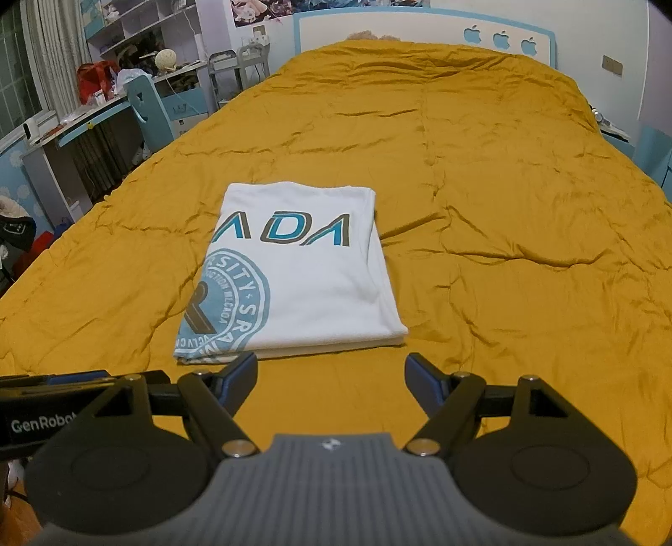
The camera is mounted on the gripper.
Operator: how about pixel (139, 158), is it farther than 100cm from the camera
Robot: Yes.
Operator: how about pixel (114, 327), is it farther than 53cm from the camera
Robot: No.
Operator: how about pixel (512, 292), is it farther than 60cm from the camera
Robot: No.
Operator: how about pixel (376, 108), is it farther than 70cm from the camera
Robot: Yes.
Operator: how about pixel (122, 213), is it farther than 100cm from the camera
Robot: No.
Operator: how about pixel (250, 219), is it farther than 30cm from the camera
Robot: Yes.
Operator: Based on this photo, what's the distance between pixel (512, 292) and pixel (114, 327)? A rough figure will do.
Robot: 53cm.
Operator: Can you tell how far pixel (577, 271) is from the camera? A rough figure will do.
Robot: 36cm.
